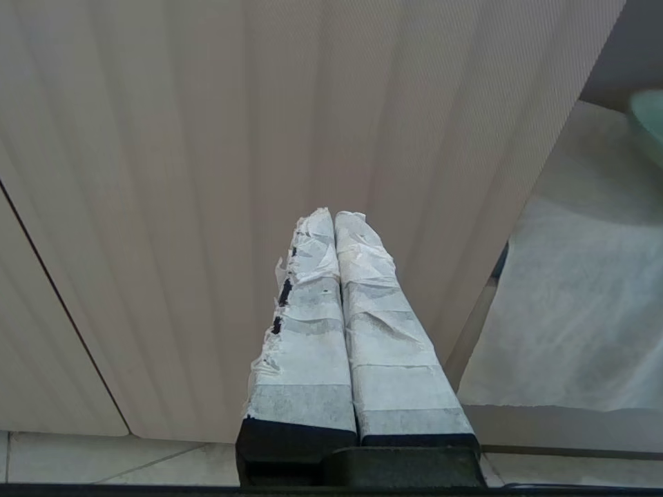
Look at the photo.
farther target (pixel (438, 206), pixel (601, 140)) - Pixel (601, 140)
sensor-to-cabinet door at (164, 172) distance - 32.2 cm
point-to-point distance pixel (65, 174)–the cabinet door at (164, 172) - 7.5 cm
